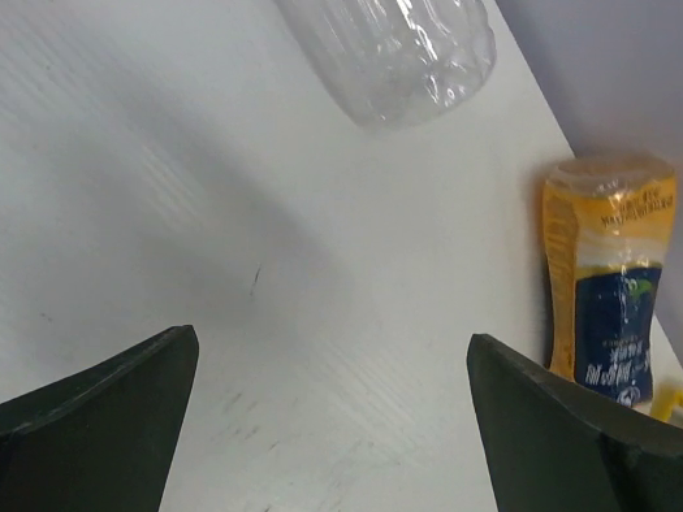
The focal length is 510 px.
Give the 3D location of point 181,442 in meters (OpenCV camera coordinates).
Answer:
(-0.077, 0.090, 0.242)

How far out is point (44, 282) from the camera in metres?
0.205

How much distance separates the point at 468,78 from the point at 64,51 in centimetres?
18.9

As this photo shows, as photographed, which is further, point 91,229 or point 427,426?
point 427,426

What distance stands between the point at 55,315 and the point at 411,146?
0.600 ft

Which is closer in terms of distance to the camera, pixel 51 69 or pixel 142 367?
pixel 142 367

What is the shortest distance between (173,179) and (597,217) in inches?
8.22

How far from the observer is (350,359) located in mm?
275

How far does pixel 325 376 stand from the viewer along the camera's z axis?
27.0cm

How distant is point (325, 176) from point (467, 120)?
0.088 metres

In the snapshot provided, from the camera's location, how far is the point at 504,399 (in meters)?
0.113

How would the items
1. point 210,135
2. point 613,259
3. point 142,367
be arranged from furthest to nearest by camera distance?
1. point 613,259
2. point 210,135
3. point 142,367

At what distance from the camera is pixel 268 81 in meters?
0.229

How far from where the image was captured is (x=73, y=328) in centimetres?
21.2

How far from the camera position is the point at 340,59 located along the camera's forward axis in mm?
241

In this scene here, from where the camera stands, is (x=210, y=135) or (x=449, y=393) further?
(x=449, y=393)

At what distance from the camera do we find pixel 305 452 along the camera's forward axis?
10.77 inches

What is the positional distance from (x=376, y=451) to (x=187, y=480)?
108 mm

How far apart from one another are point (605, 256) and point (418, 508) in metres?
0.193

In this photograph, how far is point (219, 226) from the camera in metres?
0.232

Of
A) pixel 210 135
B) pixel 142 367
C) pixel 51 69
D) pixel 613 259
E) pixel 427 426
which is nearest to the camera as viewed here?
pixel 142 367

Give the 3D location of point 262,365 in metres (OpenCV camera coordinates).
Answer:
(-0.039, 0.055, 0.253)

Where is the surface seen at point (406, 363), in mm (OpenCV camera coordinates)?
(38, 62, 292)
